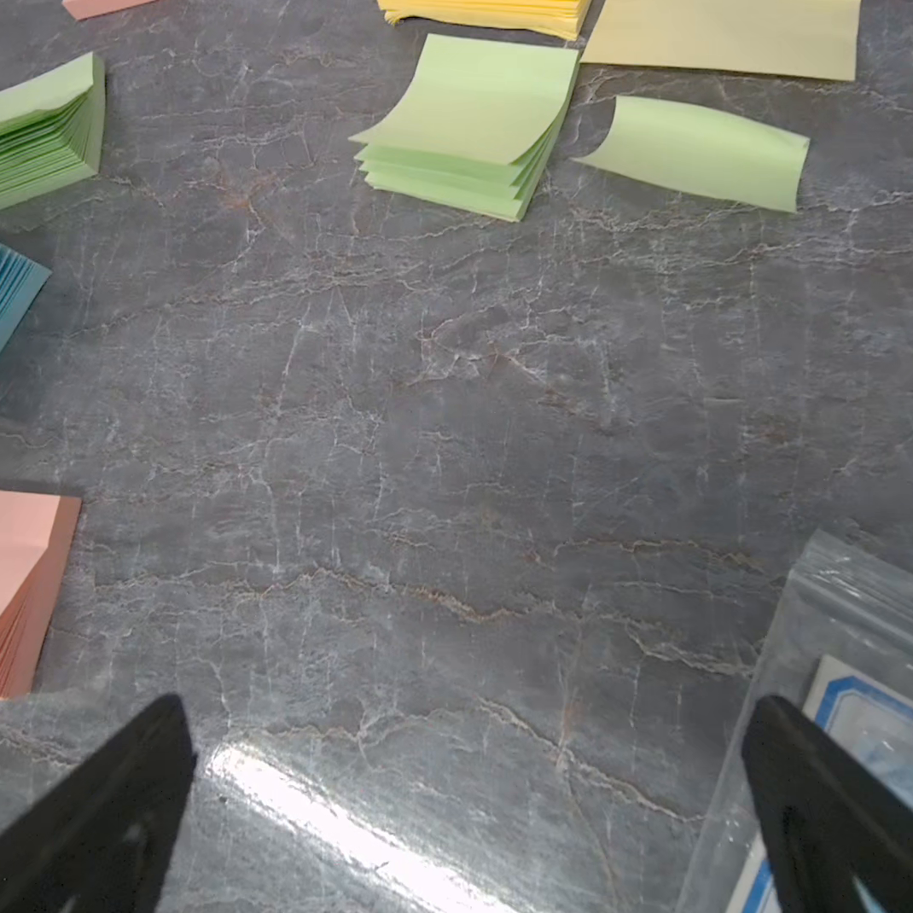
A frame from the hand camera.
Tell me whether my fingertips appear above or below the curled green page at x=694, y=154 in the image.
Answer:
In the image, the fingertips are below the curled green page at x=694, y=154.
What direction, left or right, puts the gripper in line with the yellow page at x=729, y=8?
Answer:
To reach the yellow page at x=729, y=8, the hand has to go right.
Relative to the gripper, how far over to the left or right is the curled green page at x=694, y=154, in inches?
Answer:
Seen from the wrist camera, the curled green page at x=694, y=154 is offset from the fingertips by 3.6 inches to the right.
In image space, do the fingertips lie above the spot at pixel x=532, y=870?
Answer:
Yes.
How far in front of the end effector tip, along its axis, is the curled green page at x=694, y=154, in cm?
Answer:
Looking down the gripper's axis, the fingertips are behind the curled green page at x=694, y=154 by 18.7 centimeters.
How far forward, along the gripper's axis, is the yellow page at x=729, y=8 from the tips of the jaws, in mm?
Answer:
Along where the gripper points, the separation between its tips and the yellow page at x=729, y=8 is 232 millimeters.
